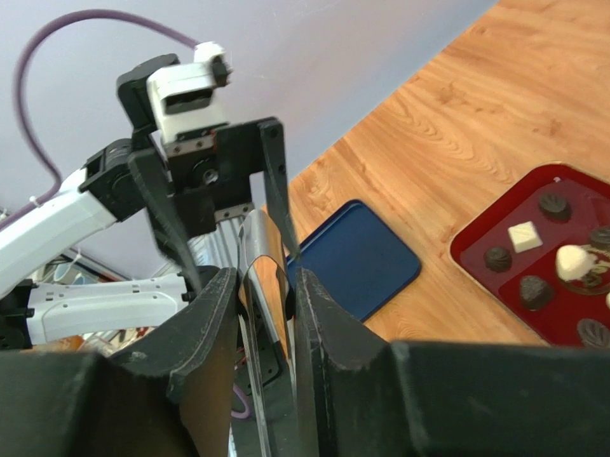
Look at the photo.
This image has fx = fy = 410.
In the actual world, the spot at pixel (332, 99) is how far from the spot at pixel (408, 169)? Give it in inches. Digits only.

9.2

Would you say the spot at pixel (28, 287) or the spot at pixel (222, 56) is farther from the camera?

spot at pixel (28, 287)

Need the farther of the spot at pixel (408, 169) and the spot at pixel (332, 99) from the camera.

spot at pixel (332, 99)

